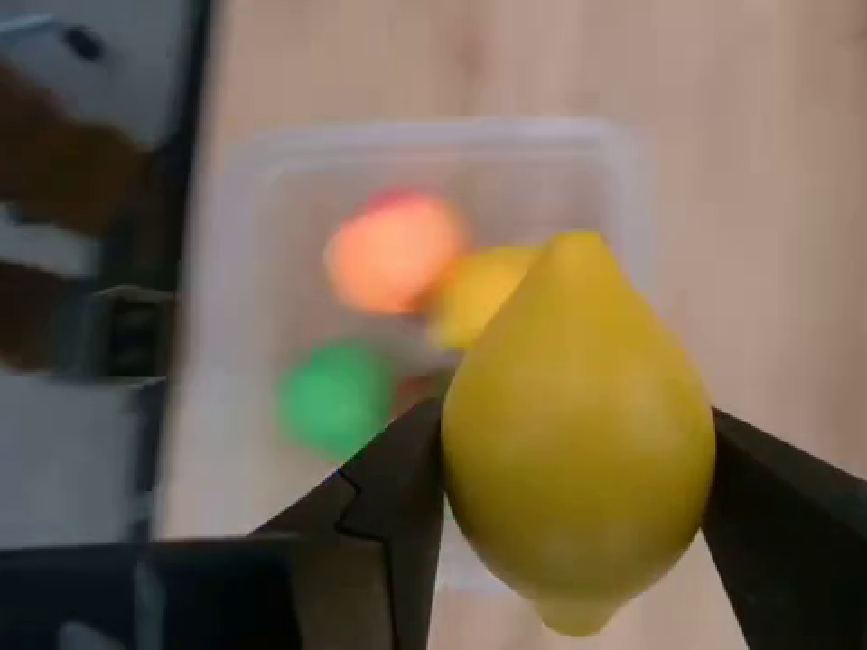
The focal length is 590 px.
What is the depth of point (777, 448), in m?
0.09
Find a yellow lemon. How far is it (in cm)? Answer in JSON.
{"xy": [577, 425], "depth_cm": 7.6}
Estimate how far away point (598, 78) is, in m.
0.28
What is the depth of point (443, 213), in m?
0.24
